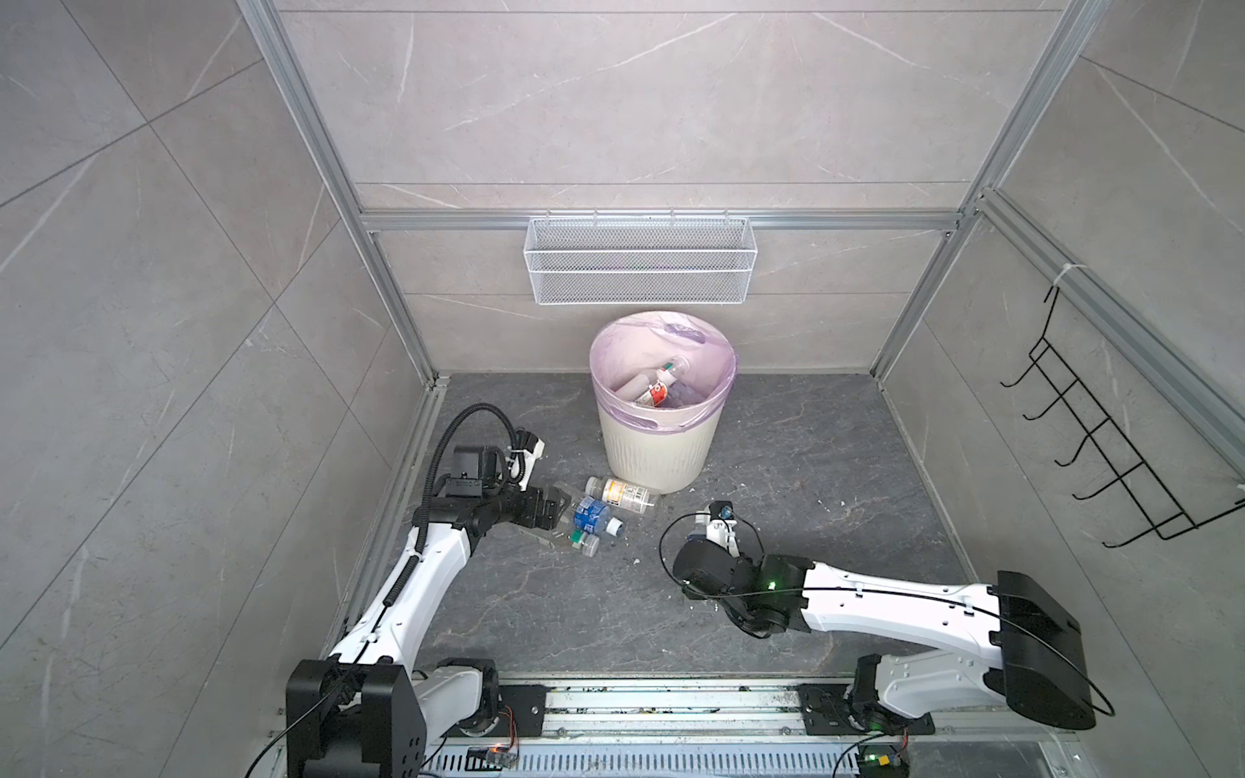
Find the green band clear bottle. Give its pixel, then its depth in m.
(589, 544), 0.886 m
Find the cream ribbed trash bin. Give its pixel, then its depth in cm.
(677, 462), 90.0 cm
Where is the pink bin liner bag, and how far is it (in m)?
(651, 370), 0.979 m
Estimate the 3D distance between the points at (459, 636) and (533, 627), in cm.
12.8
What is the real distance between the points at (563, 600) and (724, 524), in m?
0.355
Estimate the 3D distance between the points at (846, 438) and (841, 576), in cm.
64.3
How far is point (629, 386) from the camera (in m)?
0.956
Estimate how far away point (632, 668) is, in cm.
79.5
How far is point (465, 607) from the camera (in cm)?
85.8
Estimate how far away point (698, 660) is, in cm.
80.2
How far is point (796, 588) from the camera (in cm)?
54.2
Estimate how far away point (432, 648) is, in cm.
81.8
